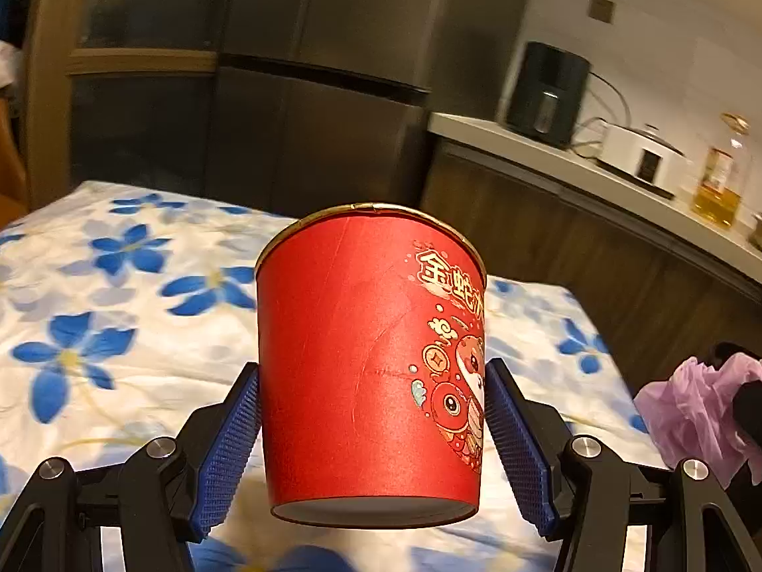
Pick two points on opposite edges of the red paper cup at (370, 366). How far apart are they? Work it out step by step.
True span ≈ 6.0 cm
Edge pixels: (259, 366), (484, 366)
Apparent span = 484 − 259 = 225 px
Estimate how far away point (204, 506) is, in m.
0.063
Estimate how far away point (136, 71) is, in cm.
92.9
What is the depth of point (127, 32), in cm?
85.2
